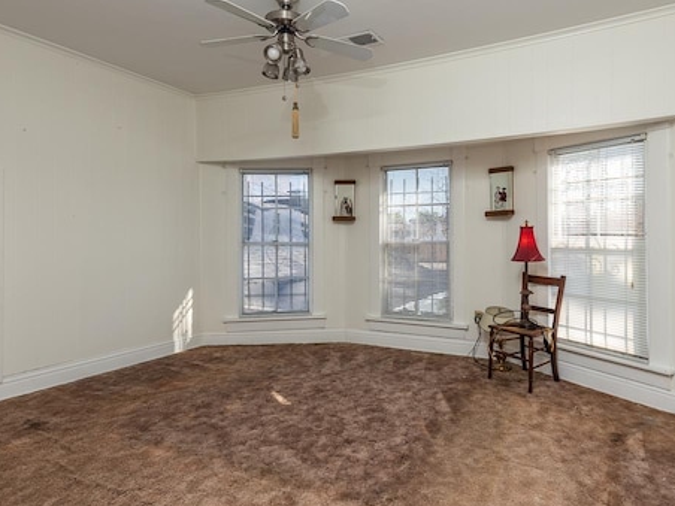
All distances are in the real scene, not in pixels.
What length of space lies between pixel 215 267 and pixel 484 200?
10.5 feet

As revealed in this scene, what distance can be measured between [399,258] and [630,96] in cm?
274

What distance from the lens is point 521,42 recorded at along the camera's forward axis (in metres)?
3.42

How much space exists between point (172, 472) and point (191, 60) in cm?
346

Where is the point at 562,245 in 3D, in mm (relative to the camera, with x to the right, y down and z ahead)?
(2036, -66, 3732)

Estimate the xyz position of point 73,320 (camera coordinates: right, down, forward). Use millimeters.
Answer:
(-2367, 614, 4139)

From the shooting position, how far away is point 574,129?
3.21 metres

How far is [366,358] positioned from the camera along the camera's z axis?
14.8 feet

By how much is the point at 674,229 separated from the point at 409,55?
2.54 metres

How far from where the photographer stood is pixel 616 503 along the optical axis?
1945 millimetres

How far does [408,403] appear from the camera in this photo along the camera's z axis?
3269 mm

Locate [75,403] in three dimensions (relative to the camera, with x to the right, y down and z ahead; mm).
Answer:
(-2007, 1170, 3518)

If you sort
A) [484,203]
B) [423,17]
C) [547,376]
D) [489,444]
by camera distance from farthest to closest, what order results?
1. [484,203]
2. [547,376]
3. [423,17]
4. [489,444]

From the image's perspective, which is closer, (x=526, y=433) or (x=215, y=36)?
(x=526, y=433)

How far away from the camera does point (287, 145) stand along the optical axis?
15.4 feet

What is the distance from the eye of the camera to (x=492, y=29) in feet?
10.8

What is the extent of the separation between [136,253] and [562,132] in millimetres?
4184

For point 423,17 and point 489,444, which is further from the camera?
point 423,17

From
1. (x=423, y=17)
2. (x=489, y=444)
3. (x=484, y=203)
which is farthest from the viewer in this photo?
(x=484, y=203)

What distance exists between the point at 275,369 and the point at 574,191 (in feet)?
10.6

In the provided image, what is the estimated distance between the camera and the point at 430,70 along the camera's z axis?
3852 mm

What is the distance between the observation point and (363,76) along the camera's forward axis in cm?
420

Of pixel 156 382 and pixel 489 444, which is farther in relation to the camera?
pixel 156 382
